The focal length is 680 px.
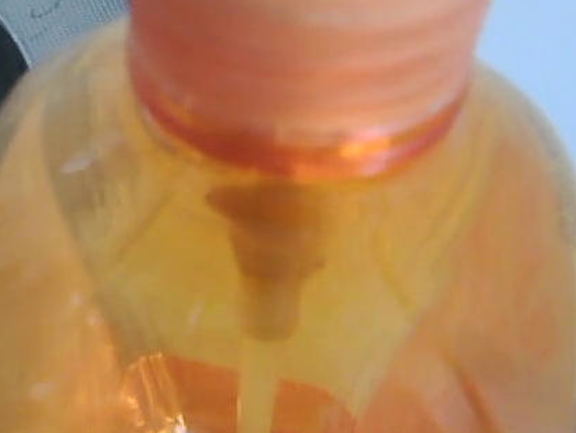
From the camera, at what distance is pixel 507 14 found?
0.410 meters

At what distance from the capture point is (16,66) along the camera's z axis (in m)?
0.259

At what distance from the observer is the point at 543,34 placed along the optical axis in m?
0.404

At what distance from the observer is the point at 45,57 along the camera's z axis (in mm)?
276

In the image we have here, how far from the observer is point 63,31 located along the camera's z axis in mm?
277

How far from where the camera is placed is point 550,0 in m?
0.391

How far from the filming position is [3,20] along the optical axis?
0.255 meters

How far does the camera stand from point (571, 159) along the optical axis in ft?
1.454
